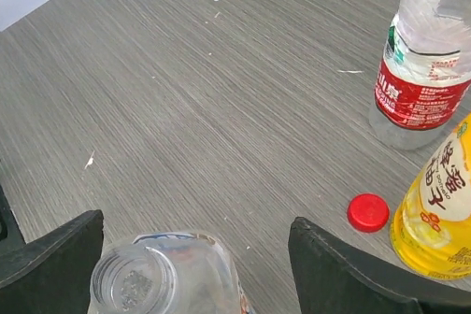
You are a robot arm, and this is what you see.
Q: I'm about to grab the red cap. How wide is it? In cm, please.
A: 3.2 centimetres
Q: how far the bottle at pixel 443,35 from the red cap at pixel 368,212
In cm, please.
A: 14.0 centimetres
Q: Tell me the distance from the camera to the red cap. In cm, please.
A: 29.6 centimetres
